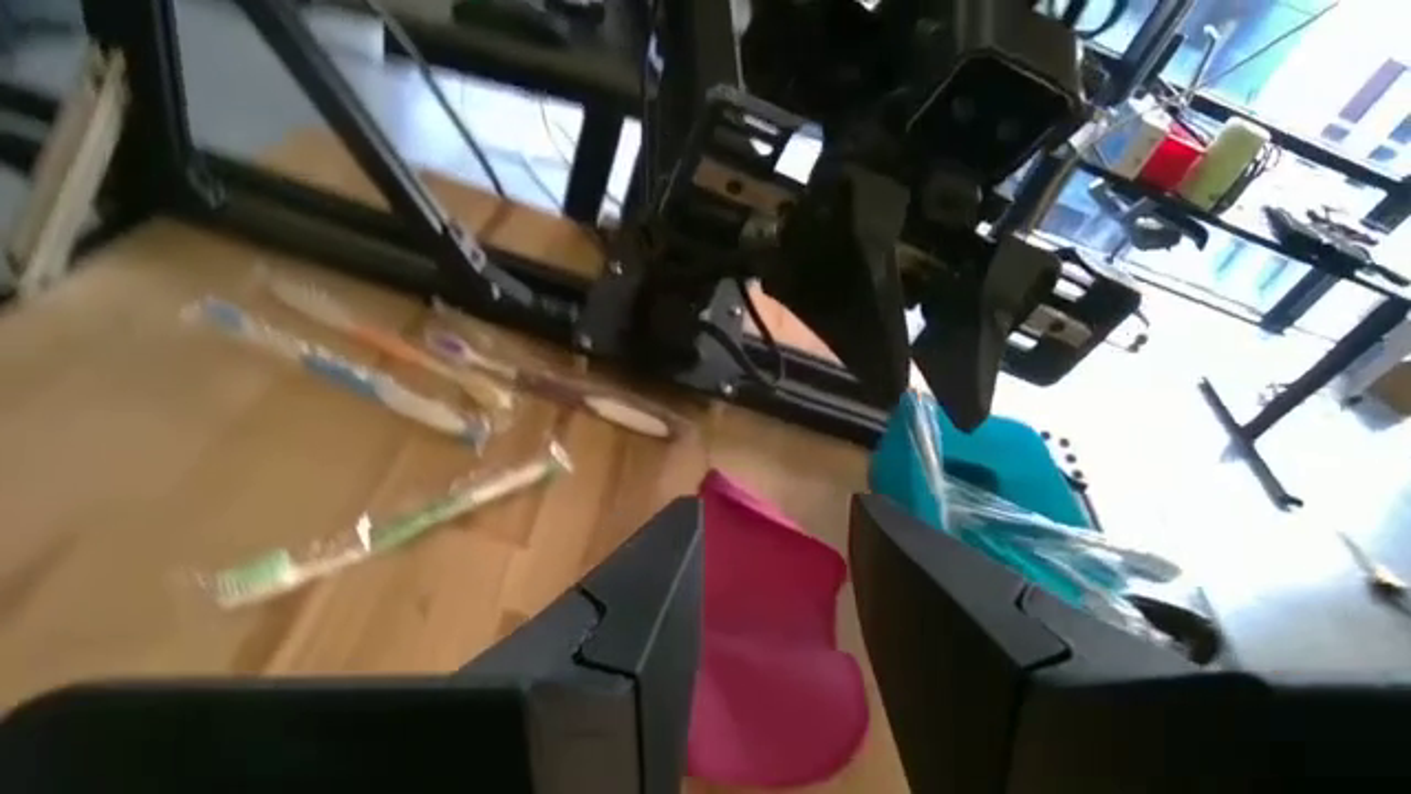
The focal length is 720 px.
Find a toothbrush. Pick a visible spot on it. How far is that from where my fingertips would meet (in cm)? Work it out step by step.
Where the fingertips would meet: at (788, 517), depth ≈ 10.9 cm
Toothbrush: at (305, 298), depth ≈ 46.9 cm
Ahead = object depth - fingertip depth = 46.9 - 10.9 = 36.0 cm
Right of the fingertips ≈ -28.4 cm
Down from the fingertips ≈ -8.2 cm
Straight-line distance = √(ahead² + right² + down²) = √(36.0² + (-28.4)² + (-8.2)²) = 46.6 cm
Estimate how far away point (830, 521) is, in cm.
49.4
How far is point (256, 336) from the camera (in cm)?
43.2
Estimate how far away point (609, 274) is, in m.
0.576
